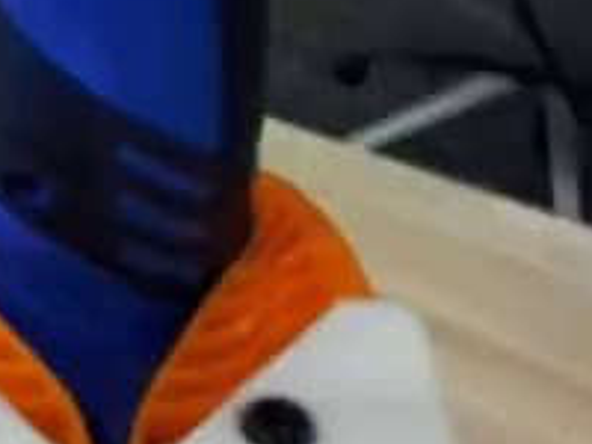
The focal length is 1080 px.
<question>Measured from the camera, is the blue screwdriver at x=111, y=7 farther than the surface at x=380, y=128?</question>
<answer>No.</answer>
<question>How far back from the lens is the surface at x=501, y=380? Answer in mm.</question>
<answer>618</answer>
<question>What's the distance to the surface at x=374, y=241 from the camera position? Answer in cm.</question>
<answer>67.1</answer>
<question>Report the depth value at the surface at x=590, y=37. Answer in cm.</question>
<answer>118.6</answer>
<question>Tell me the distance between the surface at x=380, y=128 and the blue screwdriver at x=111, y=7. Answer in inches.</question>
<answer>64.6</answer>
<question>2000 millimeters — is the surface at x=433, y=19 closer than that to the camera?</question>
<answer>Yes.</answer>
